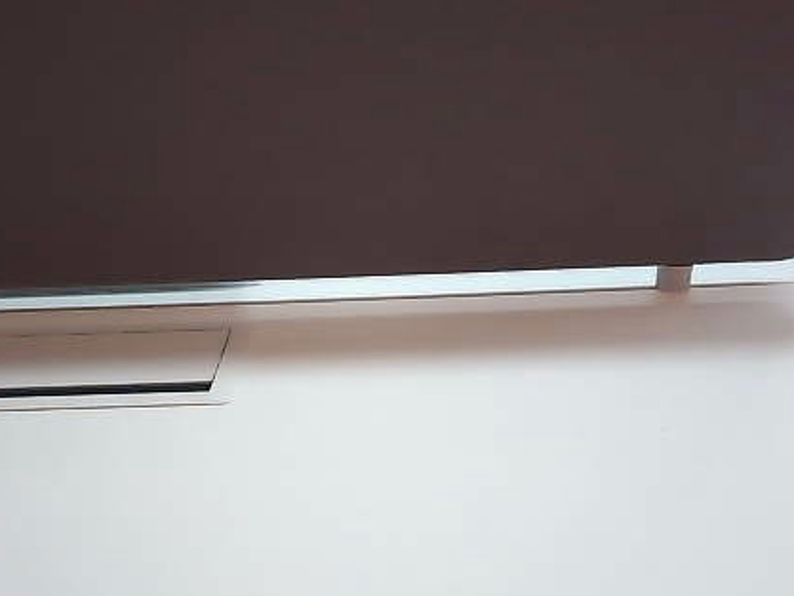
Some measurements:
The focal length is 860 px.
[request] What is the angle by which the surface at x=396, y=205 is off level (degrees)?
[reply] 84 deg
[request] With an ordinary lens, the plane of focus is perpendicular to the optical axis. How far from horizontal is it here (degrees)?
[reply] 68 deg
